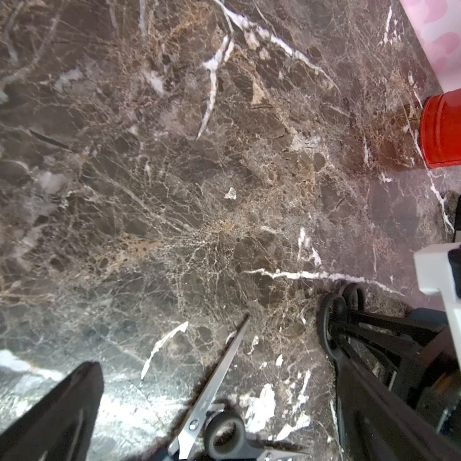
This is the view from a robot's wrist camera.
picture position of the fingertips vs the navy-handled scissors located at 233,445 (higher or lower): Higher
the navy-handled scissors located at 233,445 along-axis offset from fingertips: 2 in
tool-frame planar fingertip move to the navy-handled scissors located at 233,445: Right: 0 in / down: 5 in
